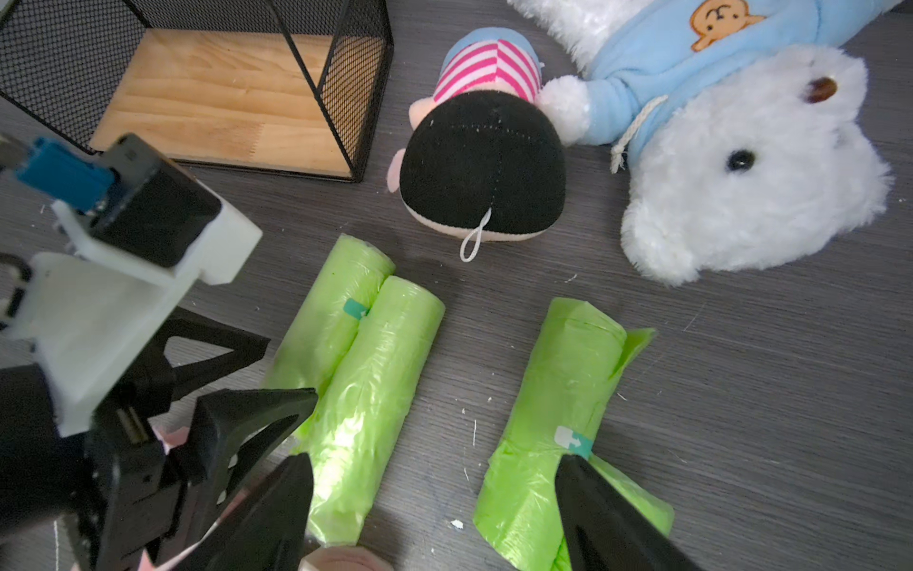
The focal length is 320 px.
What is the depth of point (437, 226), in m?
0.226
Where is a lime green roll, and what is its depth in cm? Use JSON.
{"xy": [356, 268], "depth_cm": 23.3}
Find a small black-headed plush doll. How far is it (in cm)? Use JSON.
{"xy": [477, 171], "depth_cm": 19.0}
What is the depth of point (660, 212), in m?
0.208
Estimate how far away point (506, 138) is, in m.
0.186
